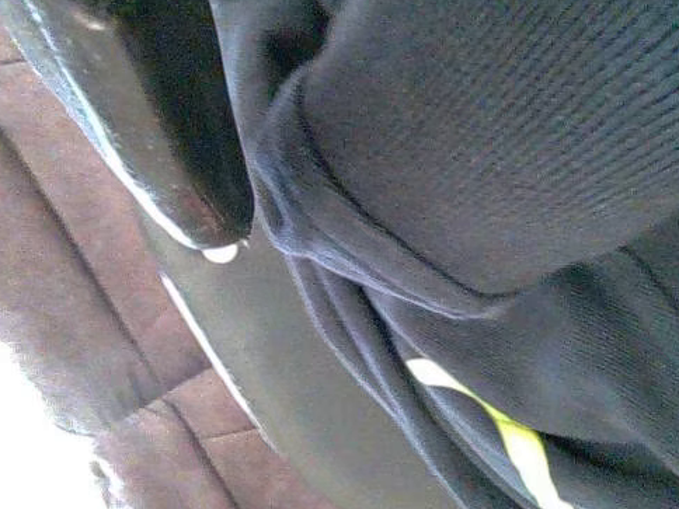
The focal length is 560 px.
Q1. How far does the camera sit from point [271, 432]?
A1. Around 15.4 inches

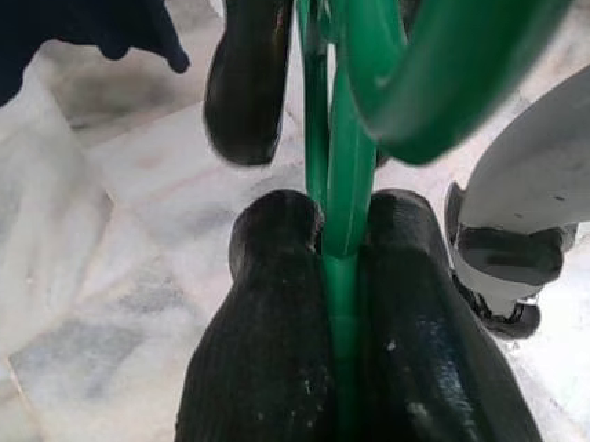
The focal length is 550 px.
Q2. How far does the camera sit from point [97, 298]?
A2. Around 30.5 inches

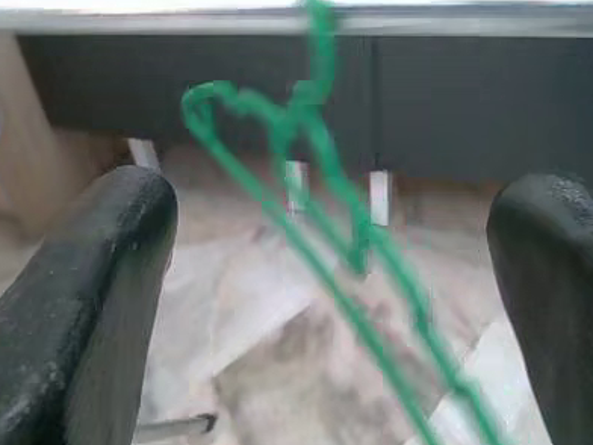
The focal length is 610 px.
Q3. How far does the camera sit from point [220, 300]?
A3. Around 44.3 inches

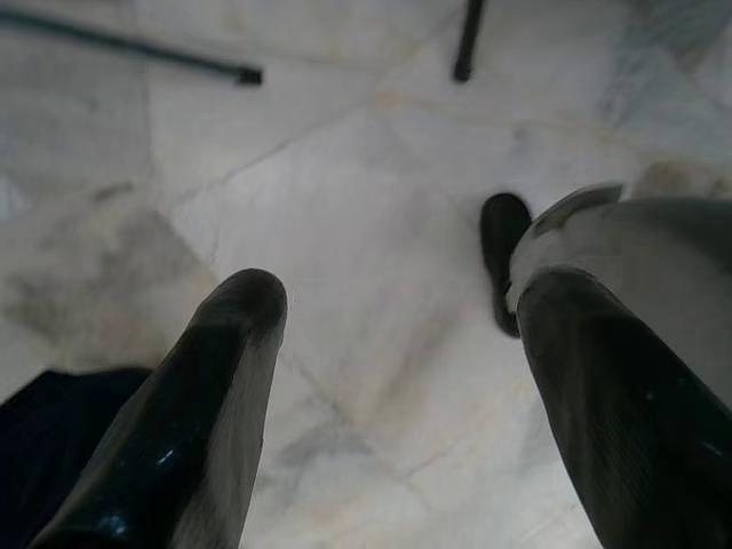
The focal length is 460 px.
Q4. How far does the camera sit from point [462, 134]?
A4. Around 23.0 inches

